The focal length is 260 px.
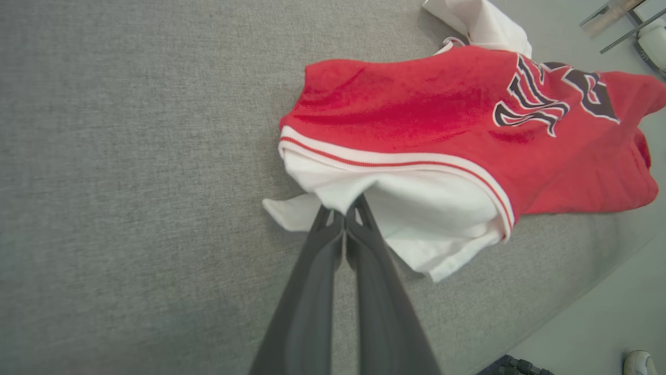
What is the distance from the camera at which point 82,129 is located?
0.112 meters

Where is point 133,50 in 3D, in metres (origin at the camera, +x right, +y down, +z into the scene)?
(-0.108, -0.074, 0.131)

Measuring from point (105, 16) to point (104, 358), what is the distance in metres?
0.171

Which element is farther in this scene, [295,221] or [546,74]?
[546,74]

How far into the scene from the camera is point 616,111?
0.733 feet

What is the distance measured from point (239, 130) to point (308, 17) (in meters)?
0.108

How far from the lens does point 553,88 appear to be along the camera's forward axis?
0.210 metres

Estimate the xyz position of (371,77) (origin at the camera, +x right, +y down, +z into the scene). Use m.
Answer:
(0.021, -0.060, 0.138)

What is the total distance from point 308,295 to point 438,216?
9.7 cm

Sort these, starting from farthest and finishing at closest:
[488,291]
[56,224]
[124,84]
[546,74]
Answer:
[546,74], [488,291], [124,84], [56,224]

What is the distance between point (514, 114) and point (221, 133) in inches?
8.02

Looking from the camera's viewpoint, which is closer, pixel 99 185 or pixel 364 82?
pixel 99 185

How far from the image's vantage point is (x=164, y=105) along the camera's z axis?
12.8 cm

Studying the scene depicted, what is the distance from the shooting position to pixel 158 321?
0.107 metres

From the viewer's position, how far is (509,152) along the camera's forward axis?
0.170m

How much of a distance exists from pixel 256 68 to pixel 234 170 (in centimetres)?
6.7

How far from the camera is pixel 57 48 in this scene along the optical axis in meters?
0.118

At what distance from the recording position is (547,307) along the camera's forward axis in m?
0.210

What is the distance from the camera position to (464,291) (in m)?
0.172

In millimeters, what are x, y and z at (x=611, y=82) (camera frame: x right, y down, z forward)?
(272, -102, 230)

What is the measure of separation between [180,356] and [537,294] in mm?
252

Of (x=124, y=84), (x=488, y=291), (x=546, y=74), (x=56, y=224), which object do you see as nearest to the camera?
(x=56, y=224)

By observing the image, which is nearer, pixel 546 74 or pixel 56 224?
pixel 56 224
